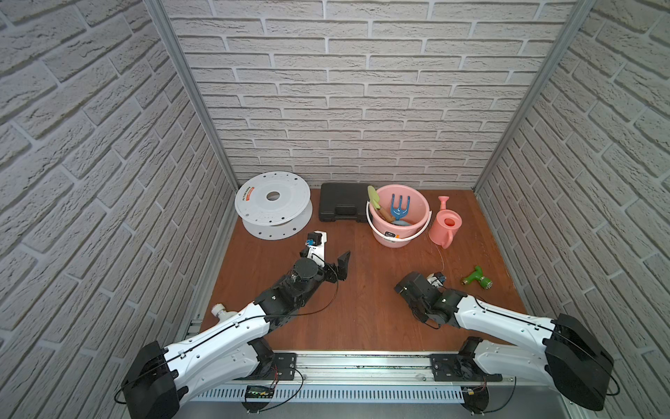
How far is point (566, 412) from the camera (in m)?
0.700
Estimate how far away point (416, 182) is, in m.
1.257
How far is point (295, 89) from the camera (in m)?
0.901
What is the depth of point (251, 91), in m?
0.904
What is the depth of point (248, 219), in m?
0.983
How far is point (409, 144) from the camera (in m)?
1.083
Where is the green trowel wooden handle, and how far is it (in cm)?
(374, 196), 94.7 cm
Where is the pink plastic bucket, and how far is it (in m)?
(403, 211), 1.011 m
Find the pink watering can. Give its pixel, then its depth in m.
(445, 223), 0.952 m
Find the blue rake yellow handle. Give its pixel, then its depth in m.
(399, 212), 1.006 m
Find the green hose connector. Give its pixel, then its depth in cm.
(477, 275), 92.9 cm
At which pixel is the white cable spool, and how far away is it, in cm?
(278, 205), 103.1 cm
